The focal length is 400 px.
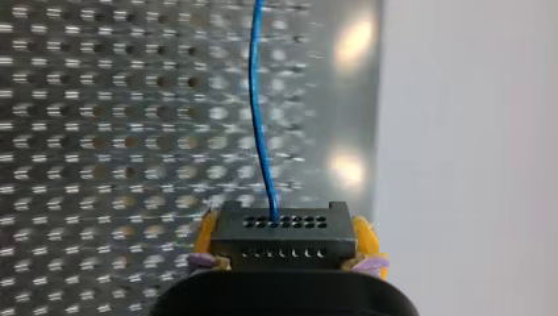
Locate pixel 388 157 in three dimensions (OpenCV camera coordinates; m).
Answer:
(0.078, -0.008, 0.284)

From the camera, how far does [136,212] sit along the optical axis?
264mm

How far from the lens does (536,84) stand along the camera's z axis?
29.3 cm

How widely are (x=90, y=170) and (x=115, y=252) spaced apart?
56 mm

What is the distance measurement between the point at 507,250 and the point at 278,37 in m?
0.232

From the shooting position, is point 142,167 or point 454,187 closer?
point 142,167

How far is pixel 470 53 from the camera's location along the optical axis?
0.285 metres

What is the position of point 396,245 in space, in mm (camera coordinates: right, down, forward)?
(85, 56, 290)

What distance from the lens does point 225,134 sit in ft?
0.877

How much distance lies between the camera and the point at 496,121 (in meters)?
0.292

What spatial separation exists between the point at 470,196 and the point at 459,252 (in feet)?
0.138

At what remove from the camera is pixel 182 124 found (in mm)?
263

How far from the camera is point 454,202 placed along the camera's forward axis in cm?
29.3

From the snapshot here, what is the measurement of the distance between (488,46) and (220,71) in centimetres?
19.3

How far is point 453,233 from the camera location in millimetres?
295

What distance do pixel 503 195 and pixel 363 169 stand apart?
0.362 feet

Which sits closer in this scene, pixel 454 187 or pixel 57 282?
pixel 57 282

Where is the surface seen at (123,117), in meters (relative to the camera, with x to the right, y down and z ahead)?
(-0.102, -0.033, 0.259)

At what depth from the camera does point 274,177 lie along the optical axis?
274mm

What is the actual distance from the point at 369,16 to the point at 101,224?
22.8cm

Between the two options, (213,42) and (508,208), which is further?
(508,208)
